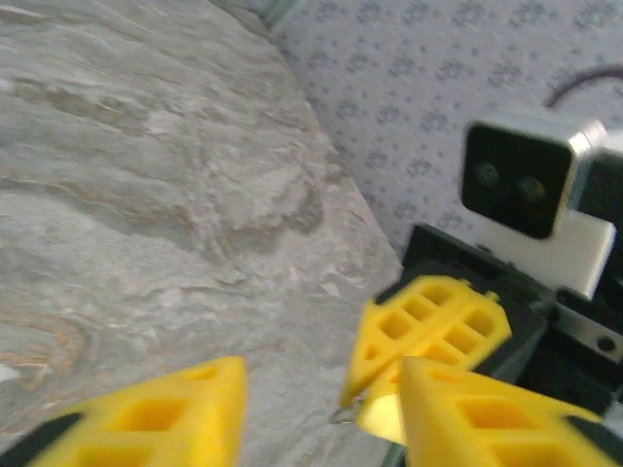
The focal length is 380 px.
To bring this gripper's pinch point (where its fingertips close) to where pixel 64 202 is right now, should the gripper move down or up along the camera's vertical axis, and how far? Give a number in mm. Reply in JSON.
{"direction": "up", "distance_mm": 60}

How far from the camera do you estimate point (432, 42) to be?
2.051ft

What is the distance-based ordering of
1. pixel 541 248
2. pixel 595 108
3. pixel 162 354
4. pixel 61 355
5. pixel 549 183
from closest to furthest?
pixel 549 183
pixel 541 248
pixel 61 355
pixel 162 354
pixel 595 108

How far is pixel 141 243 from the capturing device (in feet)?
1.134

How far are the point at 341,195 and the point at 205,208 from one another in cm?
29.3

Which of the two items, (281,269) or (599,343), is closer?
(599,343)

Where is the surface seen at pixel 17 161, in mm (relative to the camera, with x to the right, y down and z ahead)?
(-227, -56, 293)

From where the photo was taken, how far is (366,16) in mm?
675

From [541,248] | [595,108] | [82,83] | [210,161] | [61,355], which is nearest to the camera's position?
[541,248]

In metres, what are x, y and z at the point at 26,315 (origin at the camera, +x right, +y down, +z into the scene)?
(-0.194, 0.056, 0.259)

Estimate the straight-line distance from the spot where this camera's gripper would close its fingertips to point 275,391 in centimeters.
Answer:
32.1

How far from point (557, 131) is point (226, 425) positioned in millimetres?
125

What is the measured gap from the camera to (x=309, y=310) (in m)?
0.473

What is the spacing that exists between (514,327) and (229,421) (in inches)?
4.28

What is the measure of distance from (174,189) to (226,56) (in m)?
0.282

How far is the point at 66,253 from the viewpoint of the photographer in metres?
0.295

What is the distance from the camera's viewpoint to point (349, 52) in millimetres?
706

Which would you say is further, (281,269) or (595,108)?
(595,108)

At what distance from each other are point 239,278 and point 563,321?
32.0cm

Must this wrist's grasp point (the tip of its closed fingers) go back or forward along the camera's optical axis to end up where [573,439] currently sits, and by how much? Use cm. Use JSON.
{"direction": "back", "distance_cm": 3.7}

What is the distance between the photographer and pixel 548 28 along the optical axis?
54.0 cm

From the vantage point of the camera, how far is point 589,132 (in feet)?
0.398

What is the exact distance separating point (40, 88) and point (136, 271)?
183 mm

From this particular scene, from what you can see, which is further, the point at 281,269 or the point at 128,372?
the point at 281,269

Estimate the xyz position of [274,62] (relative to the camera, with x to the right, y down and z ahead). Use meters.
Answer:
(-0.062, -0.307, 0.683)

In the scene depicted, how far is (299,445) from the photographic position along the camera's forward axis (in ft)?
1.240

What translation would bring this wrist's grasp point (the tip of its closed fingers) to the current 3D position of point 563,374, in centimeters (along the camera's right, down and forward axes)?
(9.2, 1.7, 4.6)
